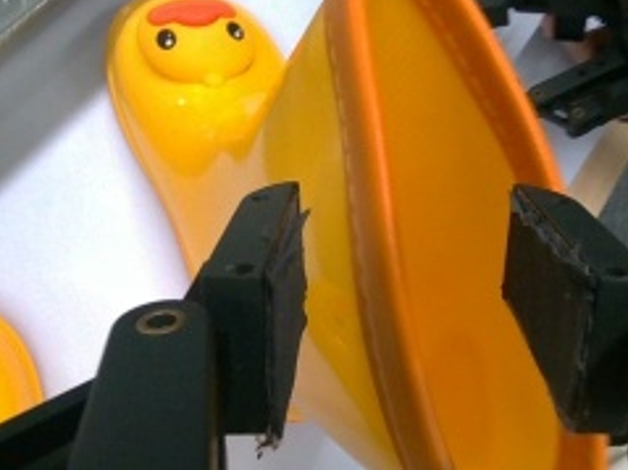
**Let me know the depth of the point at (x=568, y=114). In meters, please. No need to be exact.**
It's about 0.28 m away.

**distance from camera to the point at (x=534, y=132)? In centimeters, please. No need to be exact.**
About 16 cm from the camera.

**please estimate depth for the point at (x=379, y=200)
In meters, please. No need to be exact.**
Maybe 0.11 m.

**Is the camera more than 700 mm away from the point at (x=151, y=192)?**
No

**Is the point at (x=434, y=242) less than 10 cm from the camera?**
No

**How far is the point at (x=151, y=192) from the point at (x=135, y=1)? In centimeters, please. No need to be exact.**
Somewhere around 9 cm.

